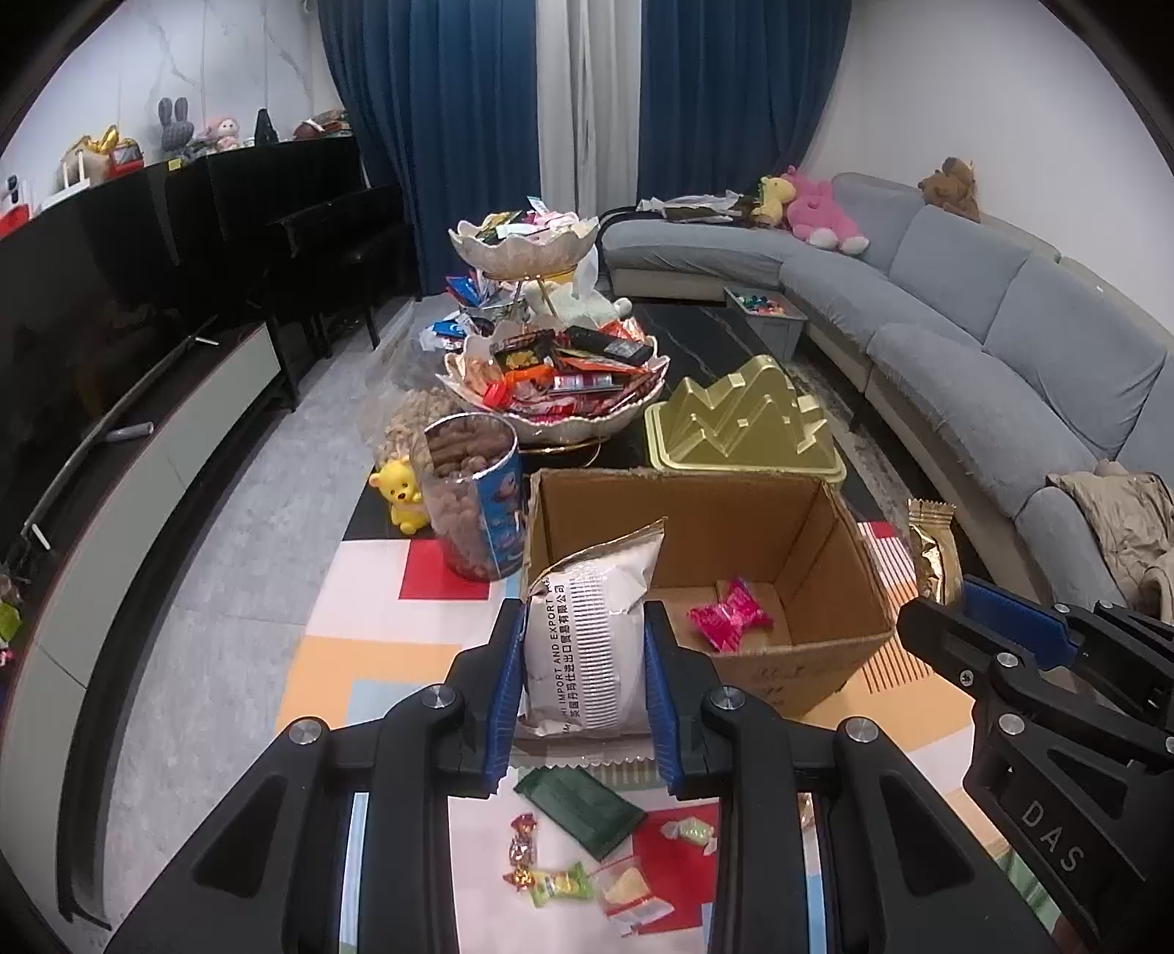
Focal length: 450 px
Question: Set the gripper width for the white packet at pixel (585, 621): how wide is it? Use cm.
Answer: 2.8cm

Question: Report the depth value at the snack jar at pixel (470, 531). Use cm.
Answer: 39.8cm

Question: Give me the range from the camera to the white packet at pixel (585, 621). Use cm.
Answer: 9.8cm

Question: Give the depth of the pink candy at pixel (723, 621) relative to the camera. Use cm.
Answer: 36.3cm

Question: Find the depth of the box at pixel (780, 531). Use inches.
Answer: 14.6in

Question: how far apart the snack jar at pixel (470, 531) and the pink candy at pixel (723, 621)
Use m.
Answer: 0.236m

